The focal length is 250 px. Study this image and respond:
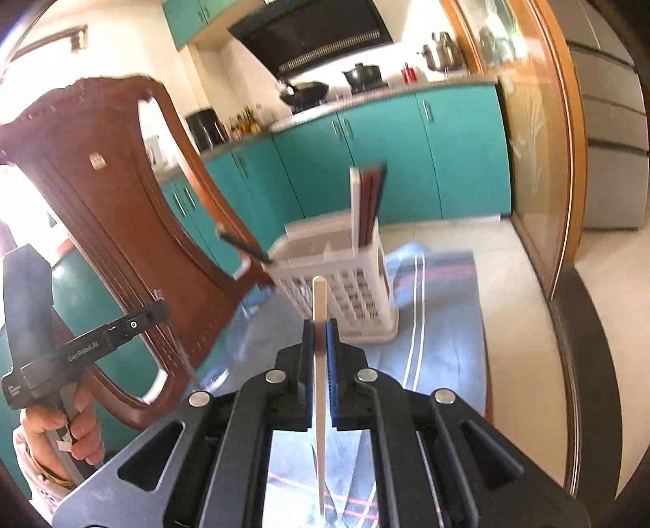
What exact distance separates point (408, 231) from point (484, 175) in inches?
21.72

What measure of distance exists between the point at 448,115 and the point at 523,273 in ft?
2.633

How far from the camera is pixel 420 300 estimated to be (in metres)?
0.354

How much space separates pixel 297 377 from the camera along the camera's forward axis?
8.1cm

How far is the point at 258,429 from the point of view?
0.179 ft

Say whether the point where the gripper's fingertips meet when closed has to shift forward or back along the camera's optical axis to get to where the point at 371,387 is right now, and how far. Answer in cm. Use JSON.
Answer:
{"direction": "back", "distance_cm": 5.7}

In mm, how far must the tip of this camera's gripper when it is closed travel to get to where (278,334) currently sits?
308

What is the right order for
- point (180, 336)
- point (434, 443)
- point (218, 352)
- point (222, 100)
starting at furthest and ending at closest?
point (222, 100) > point (218, 352) > point (180, 336) > point (434, 443)

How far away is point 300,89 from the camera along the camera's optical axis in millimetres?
1169

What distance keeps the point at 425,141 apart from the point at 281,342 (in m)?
1.147

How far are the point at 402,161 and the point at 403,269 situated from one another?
0.963 meters

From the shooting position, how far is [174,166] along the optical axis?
0.814 meters

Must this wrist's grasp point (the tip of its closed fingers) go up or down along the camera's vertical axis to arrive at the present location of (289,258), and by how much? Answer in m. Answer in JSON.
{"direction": "up", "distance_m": 0.046}

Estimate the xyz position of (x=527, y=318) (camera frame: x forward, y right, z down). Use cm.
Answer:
(66.4, 74.6, 19.4)

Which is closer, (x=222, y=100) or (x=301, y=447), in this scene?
(x=301, y=447)

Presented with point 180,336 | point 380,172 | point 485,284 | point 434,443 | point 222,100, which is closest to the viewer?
point 434,443

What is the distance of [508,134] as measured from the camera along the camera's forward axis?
0.860m

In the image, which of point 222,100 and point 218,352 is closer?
point 218,352

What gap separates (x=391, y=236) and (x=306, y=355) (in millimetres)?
1372

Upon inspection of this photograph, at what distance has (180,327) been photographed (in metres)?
0.330

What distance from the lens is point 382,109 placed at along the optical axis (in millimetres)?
1031

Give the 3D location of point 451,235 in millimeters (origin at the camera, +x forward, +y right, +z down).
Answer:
(1206, 693, -158)

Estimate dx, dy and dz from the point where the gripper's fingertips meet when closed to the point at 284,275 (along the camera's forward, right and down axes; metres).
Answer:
(0.179, -0.048, -0.024)

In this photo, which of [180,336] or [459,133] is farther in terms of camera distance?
[459,133]

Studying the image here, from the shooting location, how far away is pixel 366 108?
1.053 meters

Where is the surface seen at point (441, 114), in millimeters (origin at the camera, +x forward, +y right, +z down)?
(937, 573, -721)

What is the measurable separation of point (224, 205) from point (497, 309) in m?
0.948
